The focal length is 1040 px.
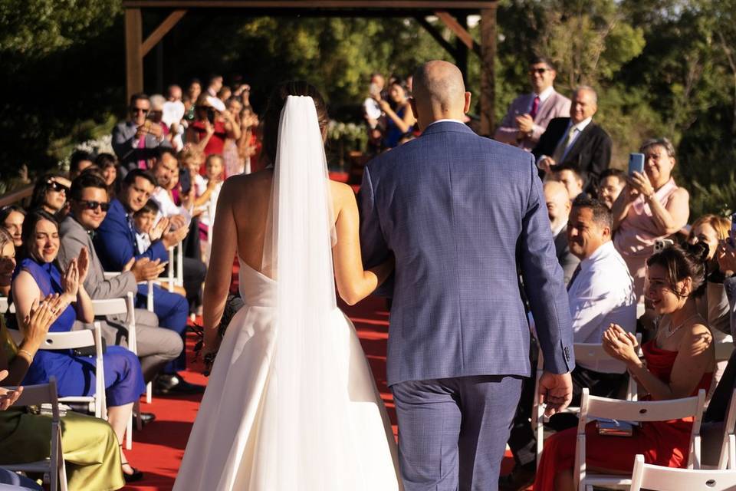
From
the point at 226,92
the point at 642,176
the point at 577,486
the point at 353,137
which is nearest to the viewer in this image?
the point at 577,486

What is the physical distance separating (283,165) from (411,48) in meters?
27.2

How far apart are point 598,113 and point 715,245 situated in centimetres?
2055

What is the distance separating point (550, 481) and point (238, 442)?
1.57 metres

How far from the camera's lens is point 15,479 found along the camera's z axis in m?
4.07

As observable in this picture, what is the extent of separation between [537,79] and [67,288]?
208 inches

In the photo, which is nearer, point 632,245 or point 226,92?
point 632,245

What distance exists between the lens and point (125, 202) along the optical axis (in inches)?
314

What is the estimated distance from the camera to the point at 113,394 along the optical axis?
19.2ft

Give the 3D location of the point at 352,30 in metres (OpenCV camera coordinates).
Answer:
(-0.43, -5.85, 28.30)

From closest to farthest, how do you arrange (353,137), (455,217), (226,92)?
(455,217), (226,92), (353,137)

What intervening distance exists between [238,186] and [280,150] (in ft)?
0.65

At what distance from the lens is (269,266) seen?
364cm

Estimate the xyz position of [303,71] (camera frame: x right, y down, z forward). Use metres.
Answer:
(-1.67, -4.46, 26.75)

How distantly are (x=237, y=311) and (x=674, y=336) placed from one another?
207cm

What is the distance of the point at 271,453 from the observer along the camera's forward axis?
3.56 m

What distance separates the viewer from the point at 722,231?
632cm

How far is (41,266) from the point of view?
5.66 metres

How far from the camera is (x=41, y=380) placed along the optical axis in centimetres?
560

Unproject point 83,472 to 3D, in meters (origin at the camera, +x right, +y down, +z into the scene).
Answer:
(-1.36, 1.09, 4.99)

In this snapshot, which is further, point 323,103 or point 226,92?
point 226,92

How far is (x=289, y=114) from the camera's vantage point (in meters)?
3.55

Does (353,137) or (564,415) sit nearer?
(564,415)
